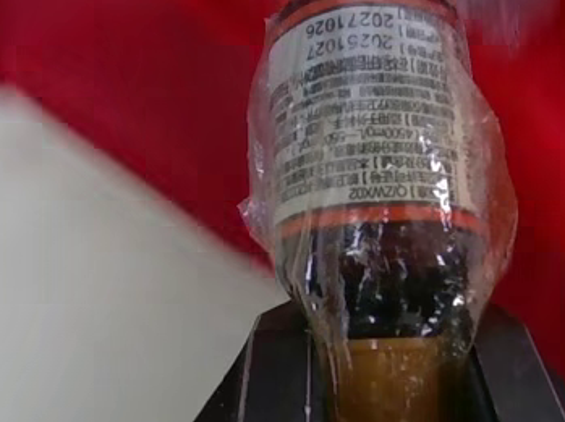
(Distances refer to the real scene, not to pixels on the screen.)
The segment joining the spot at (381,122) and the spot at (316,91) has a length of 0.009 m.
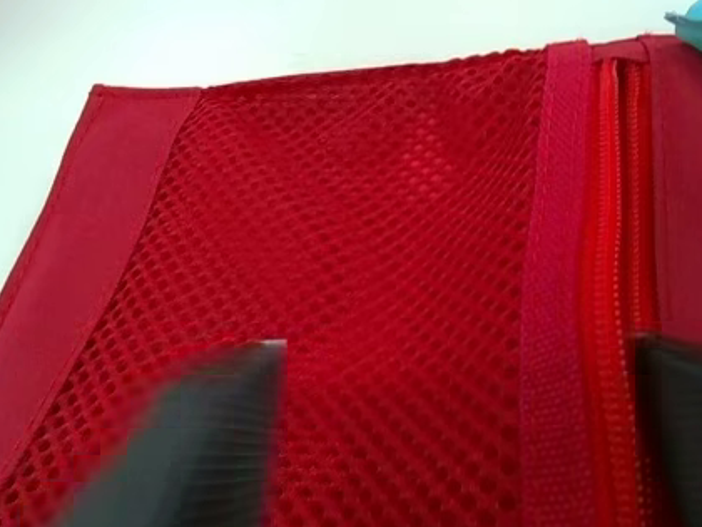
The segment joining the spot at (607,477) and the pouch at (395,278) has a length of 0.061 m.
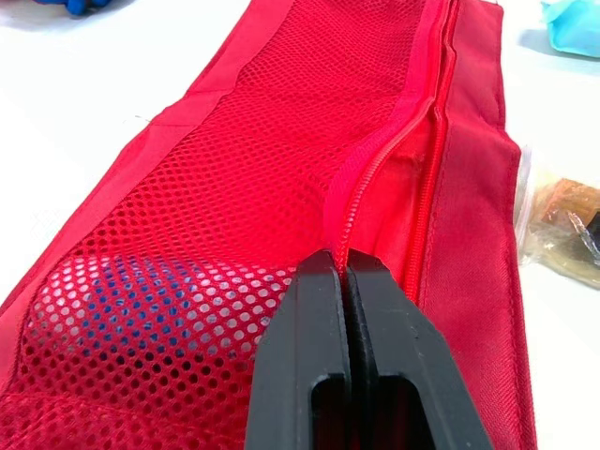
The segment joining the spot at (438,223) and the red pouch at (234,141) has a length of 0.093 m.
